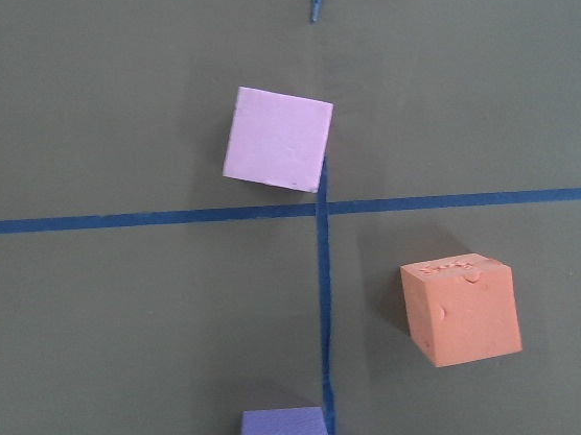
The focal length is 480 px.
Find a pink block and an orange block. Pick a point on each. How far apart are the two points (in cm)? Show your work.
Pink block: at (278, 138), depth: about 33.4 cm
Orange block: at (459, 296), depth: about 34.0 cm
Gap in the image plane: about 16.8 cm
Depth gap = 34.0 - 33.4 = 0.6 cm
Straight-line distance = sqrt(gap in the image plane^2 + depth gap^2) = sqrt(16.8^2 + 0.6^2) = 16.8 cm
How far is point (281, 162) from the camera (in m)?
0.334
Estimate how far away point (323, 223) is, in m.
0.397
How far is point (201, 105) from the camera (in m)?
0.388
